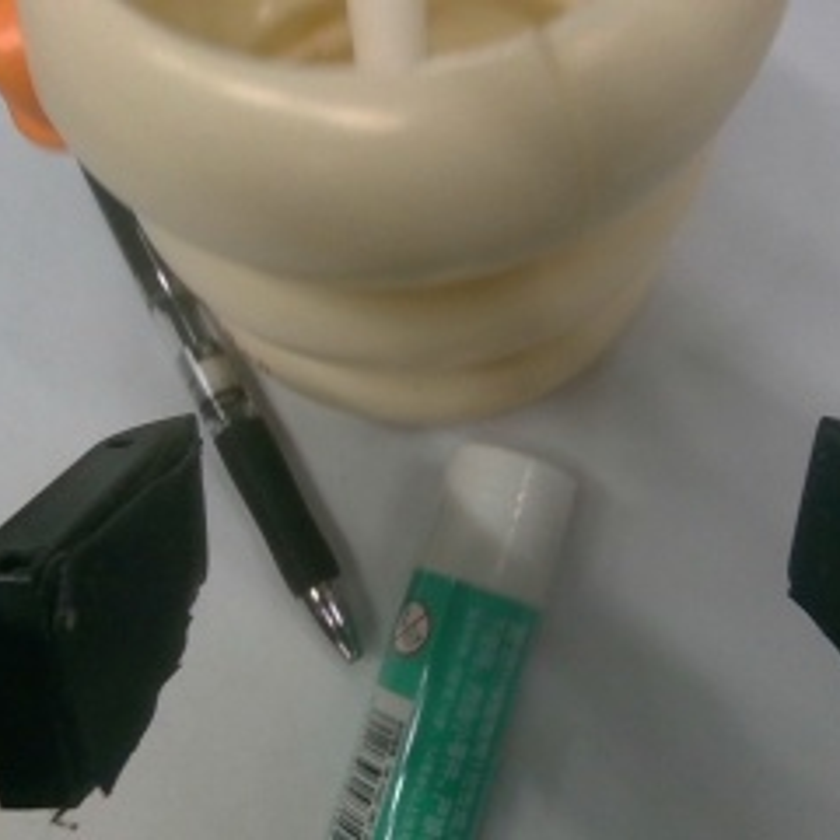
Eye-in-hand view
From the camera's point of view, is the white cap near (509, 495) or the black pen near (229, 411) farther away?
That's the black pen.
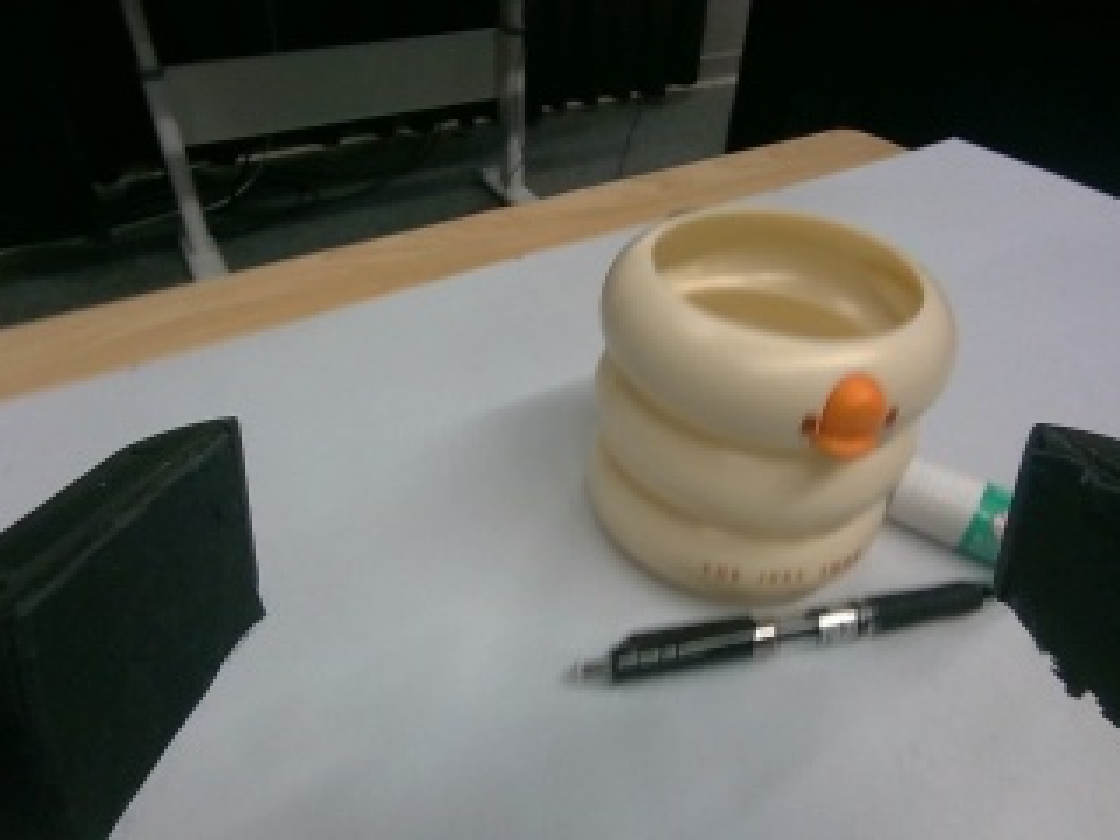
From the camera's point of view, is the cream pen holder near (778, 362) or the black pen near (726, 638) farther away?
That's the black pen.
